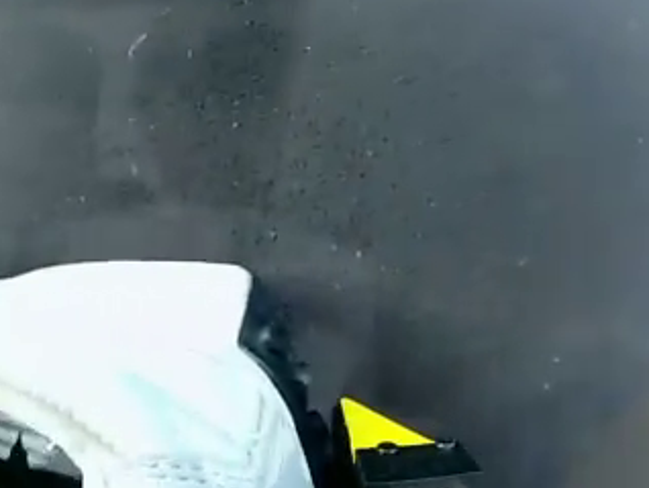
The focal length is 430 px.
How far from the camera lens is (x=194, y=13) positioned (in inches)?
5.90

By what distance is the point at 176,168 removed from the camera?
0.484 ft

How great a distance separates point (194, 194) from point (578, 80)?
0.165 meters

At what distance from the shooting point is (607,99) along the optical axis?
0.154m

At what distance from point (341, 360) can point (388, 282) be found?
0.104 feet

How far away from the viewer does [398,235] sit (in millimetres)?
149

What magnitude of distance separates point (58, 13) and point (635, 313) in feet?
0.951

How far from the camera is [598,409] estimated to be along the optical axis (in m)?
0.150

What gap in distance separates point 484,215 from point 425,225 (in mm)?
23

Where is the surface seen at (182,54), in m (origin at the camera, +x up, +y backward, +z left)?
(0.073, -0.149, 0.054)

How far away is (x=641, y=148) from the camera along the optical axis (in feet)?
0.505

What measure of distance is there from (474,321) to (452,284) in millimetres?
16

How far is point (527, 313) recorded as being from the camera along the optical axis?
150 millimetres

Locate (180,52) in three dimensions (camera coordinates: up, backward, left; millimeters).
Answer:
(74, -149, 55)

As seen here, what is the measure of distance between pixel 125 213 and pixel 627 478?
0.256m

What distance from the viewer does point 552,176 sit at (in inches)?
5.98

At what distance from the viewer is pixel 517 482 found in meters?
0.148

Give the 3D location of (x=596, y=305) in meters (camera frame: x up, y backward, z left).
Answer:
(-0.025, -0.151, -0.112)
